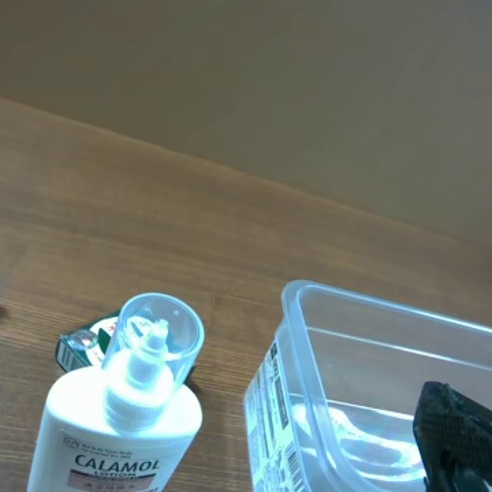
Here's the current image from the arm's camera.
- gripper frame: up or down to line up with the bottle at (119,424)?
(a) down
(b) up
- a
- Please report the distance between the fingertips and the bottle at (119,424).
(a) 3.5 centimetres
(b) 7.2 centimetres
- b
